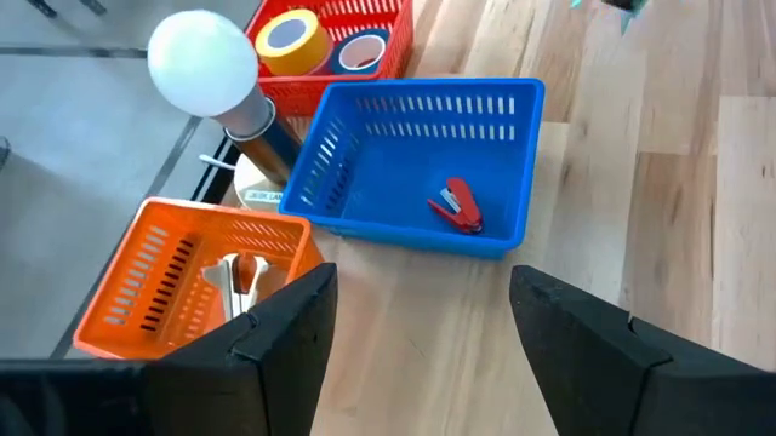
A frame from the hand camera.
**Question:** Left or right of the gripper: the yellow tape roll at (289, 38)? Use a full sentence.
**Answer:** Relative to my fingers, the yellow tape roll at (289, 38) is on my left.

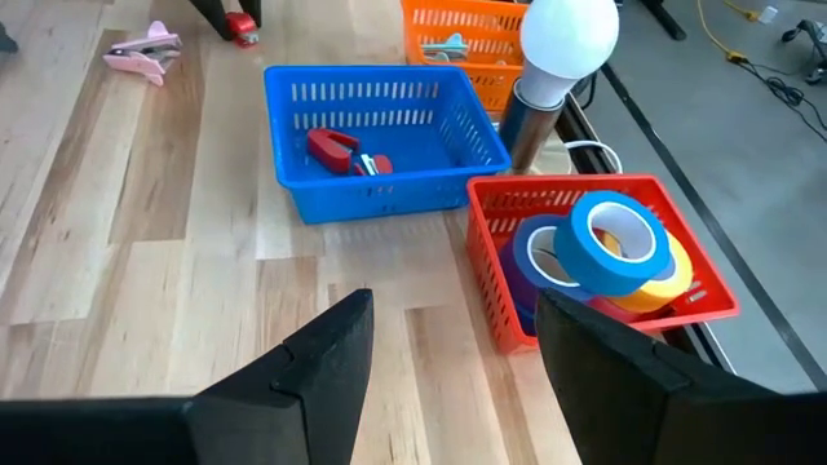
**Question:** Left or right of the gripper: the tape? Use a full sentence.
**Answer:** Relative to my fingers, the tape is on my right.

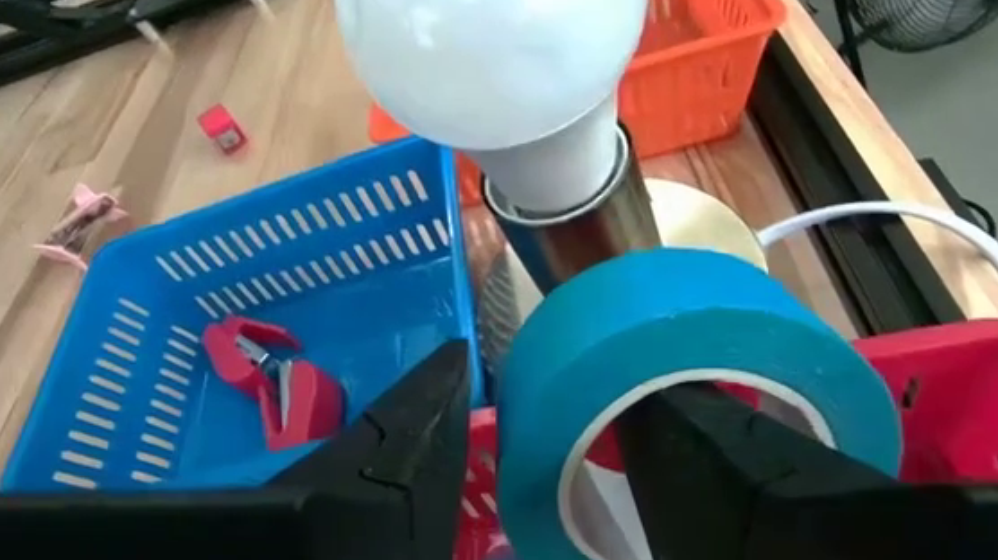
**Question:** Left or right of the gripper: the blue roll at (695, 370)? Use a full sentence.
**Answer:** Relative to my fingers, the blue roll at (695, 370) is on my right.

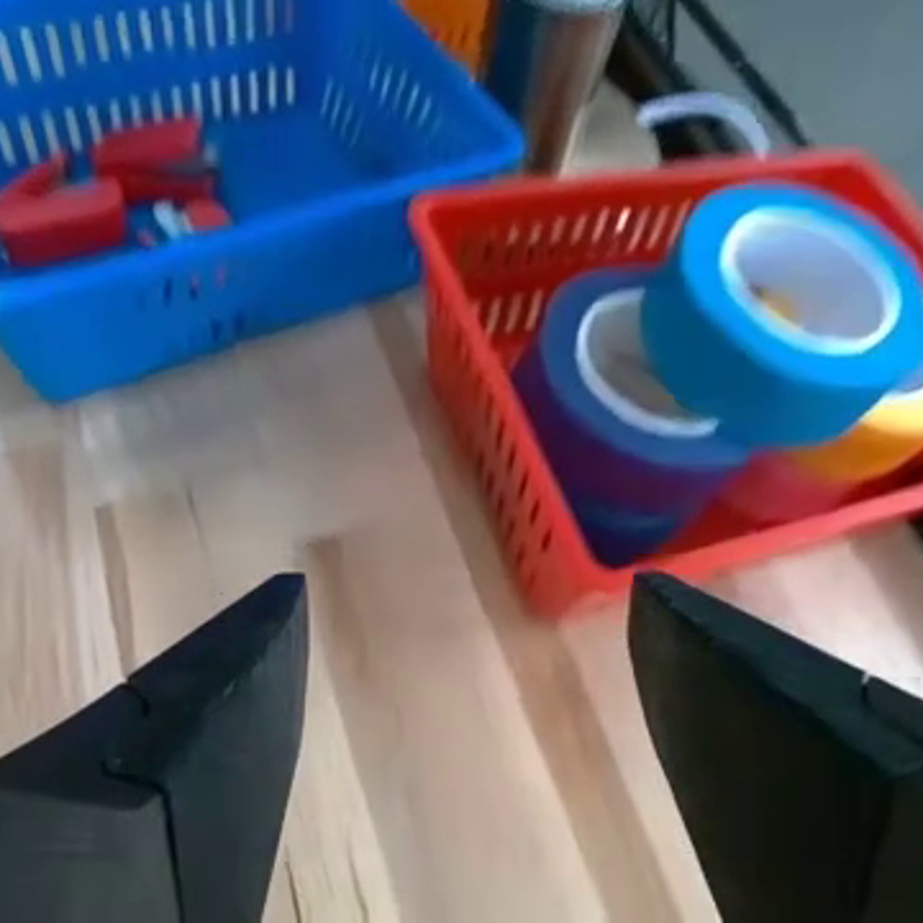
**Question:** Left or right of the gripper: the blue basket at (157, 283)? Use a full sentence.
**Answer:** Relative to my fingers, the blue basket at (157, 283) is on my left.

